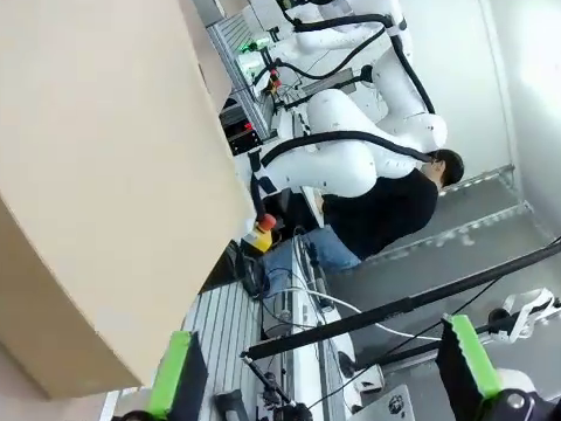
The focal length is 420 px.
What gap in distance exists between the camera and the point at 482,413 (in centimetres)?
9.6

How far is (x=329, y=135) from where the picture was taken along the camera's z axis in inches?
33.34

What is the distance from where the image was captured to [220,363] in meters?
0.769

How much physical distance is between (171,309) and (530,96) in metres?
3.601

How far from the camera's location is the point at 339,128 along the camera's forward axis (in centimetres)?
85.8

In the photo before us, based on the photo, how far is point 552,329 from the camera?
2735mm

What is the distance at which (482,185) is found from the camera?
151.47 inches

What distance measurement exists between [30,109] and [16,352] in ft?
0.496

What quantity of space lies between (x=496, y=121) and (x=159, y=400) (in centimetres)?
406.4

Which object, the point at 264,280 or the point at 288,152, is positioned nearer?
the point at 288,152

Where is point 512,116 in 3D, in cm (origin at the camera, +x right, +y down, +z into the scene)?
(210.2, -87.7, 340.4)

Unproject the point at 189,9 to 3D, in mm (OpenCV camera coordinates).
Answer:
(-208, -455, 876)

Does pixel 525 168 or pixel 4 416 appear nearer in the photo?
pixel 4 416

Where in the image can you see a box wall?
(56, 161)

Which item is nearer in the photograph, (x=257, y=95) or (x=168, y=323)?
(x=168, y=323)

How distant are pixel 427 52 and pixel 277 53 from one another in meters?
1.919

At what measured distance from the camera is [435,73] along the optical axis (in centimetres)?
333.1

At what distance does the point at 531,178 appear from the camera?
11.362ft
